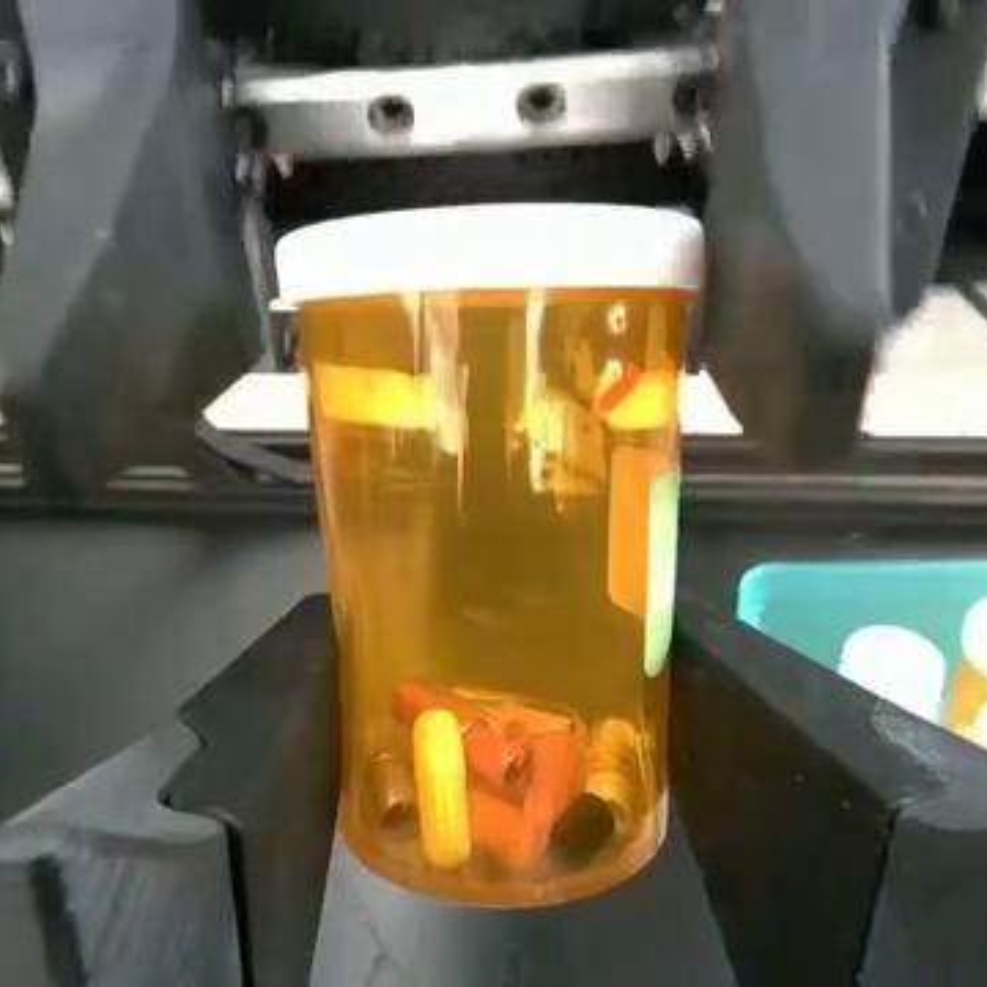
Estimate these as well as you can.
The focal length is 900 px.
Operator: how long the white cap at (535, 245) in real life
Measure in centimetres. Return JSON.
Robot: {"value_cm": 4.0}
